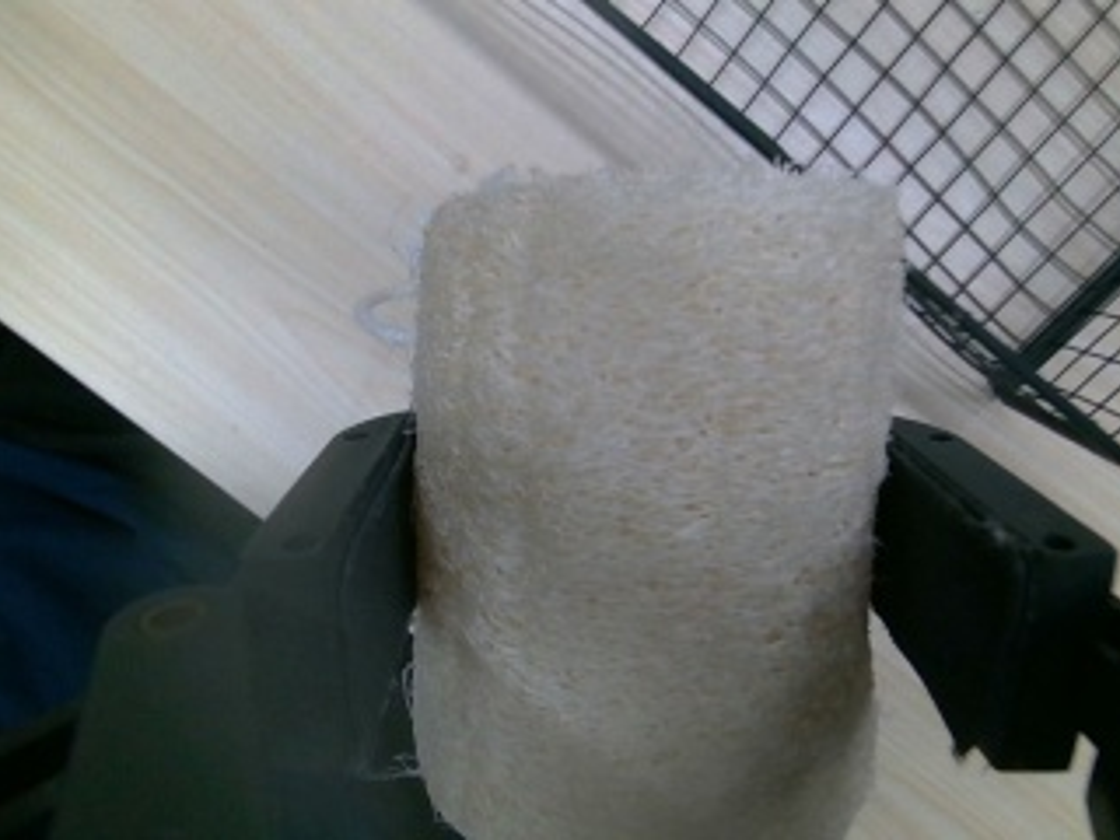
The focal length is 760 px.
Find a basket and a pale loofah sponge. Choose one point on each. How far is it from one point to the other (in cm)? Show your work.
Basket: at (1083, 131), depth ≈ 22.5 cm
Pale loofah sponge: at (659, 316), depth ≈ 6.9 cm
Difference in the image plane ≈ 16.4 cm
Depth difference = 22.5 − 6.9 = 15.6 cm
Straight-line distance = √(difference in the image plane² + depth difference²) = √(16.4² + 15.6²) = 22.6 cm
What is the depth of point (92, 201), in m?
0.265
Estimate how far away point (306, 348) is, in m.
0.269
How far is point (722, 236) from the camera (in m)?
0.067
